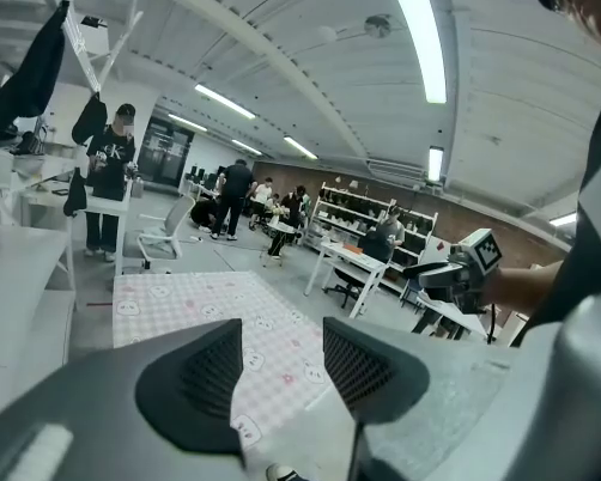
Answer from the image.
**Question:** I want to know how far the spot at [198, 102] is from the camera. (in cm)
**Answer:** ~324.8 centimeters.

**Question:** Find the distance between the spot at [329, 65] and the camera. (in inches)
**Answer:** ~65.0 inches.

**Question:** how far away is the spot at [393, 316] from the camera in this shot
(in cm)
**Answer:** ~272.5 centimeters.

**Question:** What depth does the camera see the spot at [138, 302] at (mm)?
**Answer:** ~467 millimeters.

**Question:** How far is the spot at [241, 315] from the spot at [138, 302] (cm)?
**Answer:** ~38.5 centimeters.

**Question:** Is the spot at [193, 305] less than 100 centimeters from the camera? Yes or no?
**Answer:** Yes.

